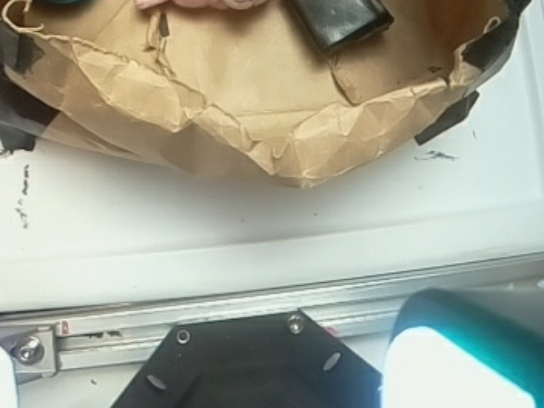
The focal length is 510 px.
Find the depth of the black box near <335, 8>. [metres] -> 0.275 metres
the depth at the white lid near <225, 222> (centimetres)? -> 30.0 centimetres
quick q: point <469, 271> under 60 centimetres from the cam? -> Yes
